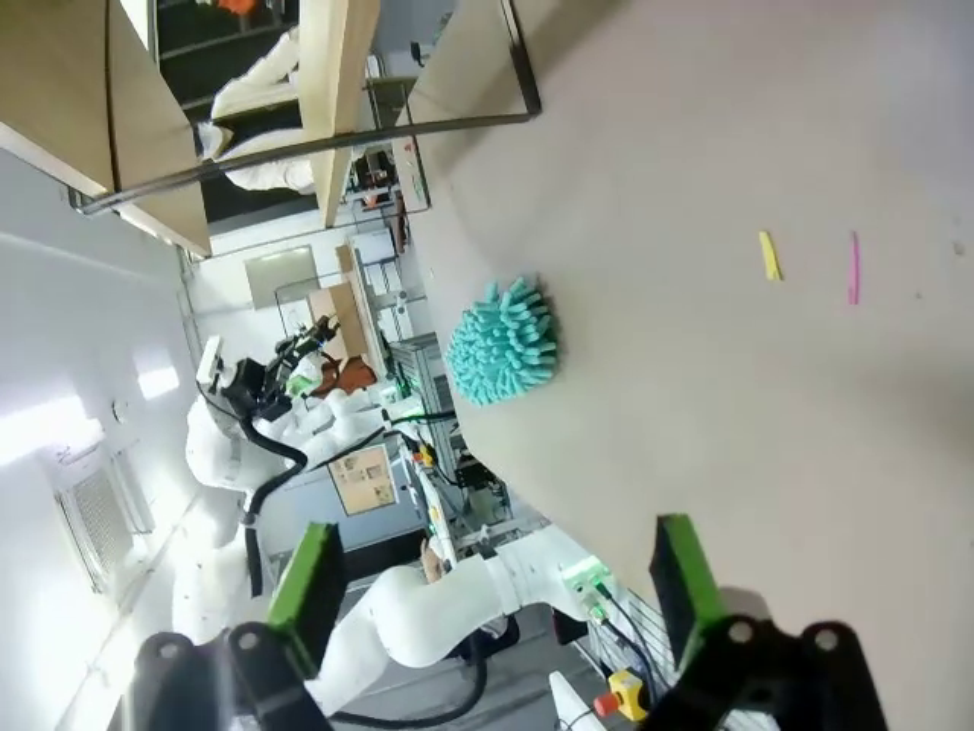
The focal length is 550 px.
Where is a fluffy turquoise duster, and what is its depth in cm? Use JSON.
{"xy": [502, 354], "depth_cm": 54.6}
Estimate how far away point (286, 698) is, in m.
0.08
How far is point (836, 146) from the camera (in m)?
0.18
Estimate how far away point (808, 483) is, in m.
0.24
